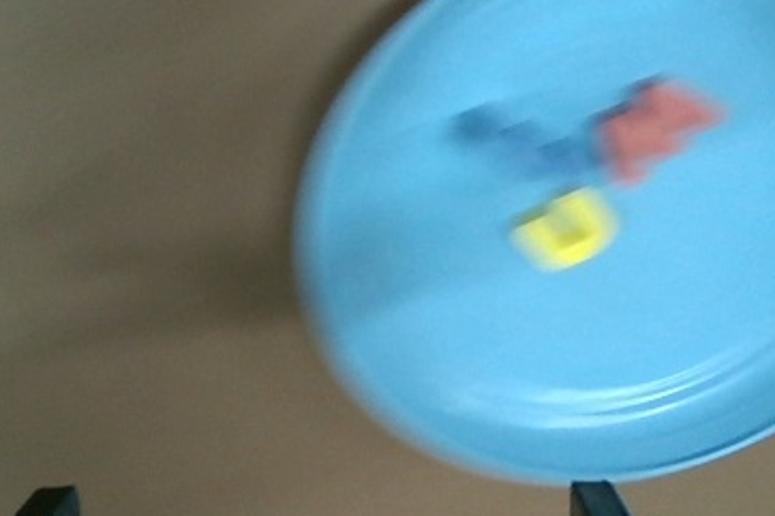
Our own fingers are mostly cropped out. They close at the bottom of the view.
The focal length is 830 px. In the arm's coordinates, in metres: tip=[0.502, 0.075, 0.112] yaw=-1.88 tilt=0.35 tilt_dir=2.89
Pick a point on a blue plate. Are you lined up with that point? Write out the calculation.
Blue plate: pixel (639, 189)
Spot straight below the gripper: (337, 242)
Offset right in the image ≈ 0.097 m
Offset up in the image ≈ 0.009 m
Image right, in the arm's axes = (cos(yaw), sin(yaw)) = (cos(-1.88), sin(-1.88)) = (-0.304, -0.953)
Image up, in the arm's axes = (-sin(yaw), cos(yaw)) = (0.953, -0.304)
Move = offset right × image right + offset up × image up = 0.097 × (-0.304, -0.953) + 0.009 × (0.953, -0.304) = (-0.021, -0.095) m
Target = tip + move = (0.502, 0.075) + (-0.021, -0.095) = (0.481, -0.020) m
Distance to move = √((-0.021)² + (-0.095)²) = 0.097 m
Lined up (within 0.02 m)? 0.097 ≥ 0.02, so no
